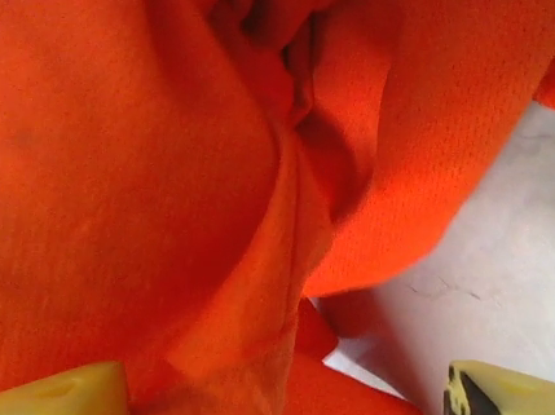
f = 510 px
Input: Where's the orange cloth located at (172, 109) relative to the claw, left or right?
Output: For the orange cloth located at (172, 109), it's left.
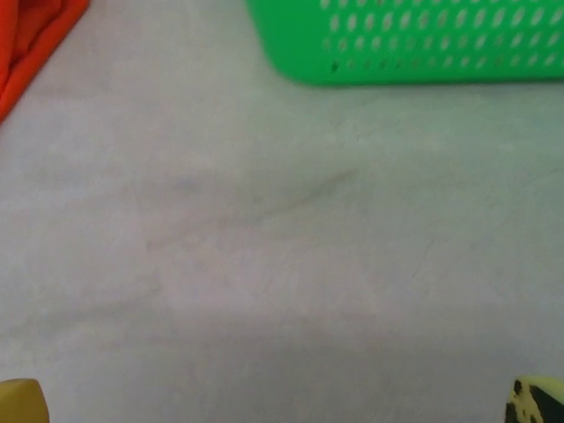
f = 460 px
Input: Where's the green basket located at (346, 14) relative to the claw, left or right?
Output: For the green basket located at (346, 14), it's right.
